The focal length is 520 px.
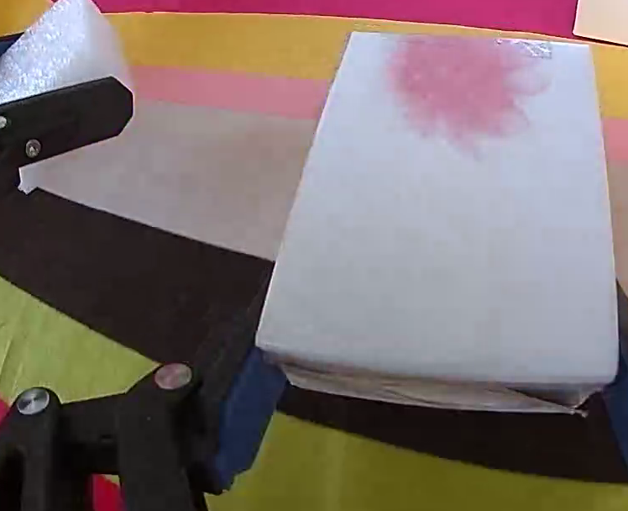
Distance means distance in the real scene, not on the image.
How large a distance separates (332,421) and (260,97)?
13.1 cm

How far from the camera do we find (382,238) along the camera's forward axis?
9.1 centimetres

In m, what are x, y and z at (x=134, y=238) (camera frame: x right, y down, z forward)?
(-0.066, -0.004, 0.182)

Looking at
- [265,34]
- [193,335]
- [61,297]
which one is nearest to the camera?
[193,335]

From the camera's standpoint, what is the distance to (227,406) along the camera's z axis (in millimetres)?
82

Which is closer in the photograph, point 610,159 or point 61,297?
point 610,159

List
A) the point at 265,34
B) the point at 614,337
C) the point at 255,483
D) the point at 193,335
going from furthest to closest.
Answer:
the point at 265,34
the point at 193,335
the point at 255,483
the point at 614,337

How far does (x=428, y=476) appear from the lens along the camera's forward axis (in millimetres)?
119

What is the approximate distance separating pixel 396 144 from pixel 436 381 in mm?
46

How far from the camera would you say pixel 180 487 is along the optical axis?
6.4 cm

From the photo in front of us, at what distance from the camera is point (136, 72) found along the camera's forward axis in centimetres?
23.9

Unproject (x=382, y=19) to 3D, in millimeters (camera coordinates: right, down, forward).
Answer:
(28, -105, 215)

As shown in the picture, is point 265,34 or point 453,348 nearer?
point 453,348

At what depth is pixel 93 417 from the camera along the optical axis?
0.083 metres

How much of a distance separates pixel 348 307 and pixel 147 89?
18.4cm

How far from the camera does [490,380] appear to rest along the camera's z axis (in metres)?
0.078

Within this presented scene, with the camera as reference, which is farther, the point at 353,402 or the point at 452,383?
the point at 353,402

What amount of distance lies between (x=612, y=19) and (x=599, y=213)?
0.450ft

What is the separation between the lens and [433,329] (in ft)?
0.270

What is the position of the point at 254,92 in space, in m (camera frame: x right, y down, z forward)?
(-0.026, -0.066, 0.207)

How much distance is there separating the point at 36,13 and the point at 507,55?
329mm

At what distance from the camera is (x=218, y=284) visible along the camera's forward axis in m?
0.163
